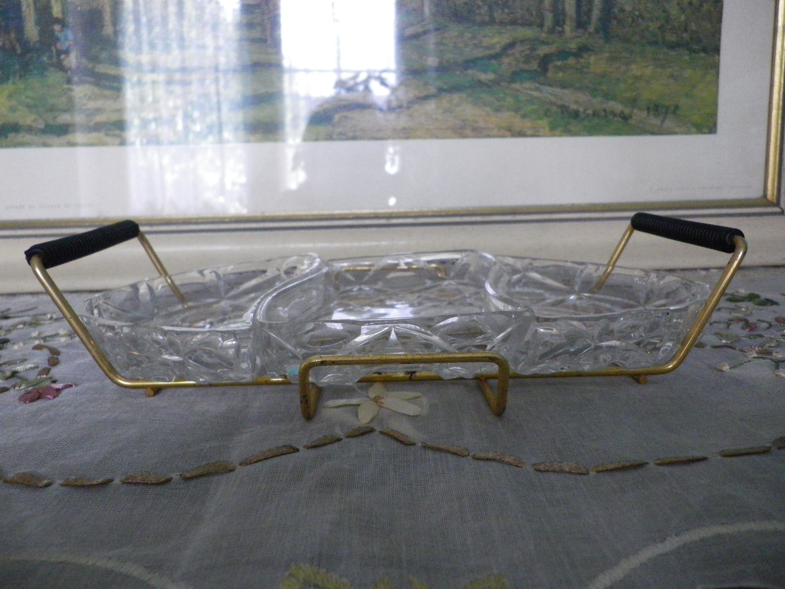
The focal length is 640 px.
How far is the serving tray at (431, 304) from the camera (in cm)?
37.8
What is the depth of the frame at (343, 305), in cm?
37.8
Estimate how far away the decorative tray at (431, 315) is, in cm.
37.8
